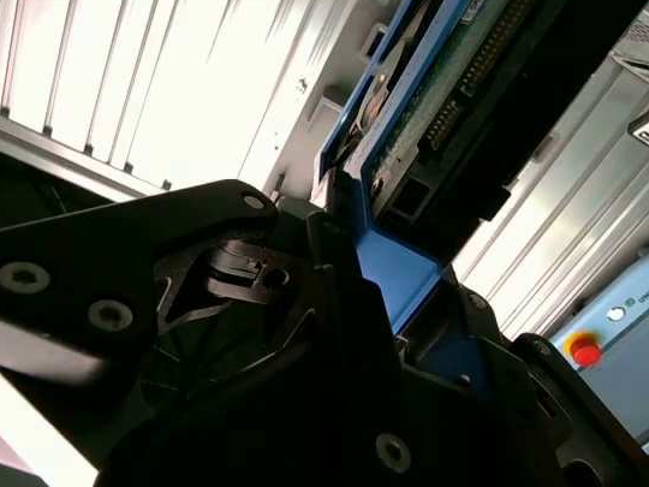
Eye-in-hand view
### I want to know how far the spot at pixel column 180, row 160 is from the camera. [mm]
about 468 mm

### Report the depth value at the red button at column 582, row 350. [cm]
about 47.9 cm

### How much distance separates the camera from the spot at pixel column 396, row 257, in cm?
about 12.5 cm

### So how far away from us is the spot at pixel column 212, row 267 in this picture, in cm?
about 10.6 cm

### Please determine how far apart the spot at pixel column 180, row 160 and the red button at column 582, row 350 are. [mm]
about 449 mm

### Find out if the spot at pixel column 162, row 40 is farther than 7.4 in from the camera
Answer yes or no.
yes

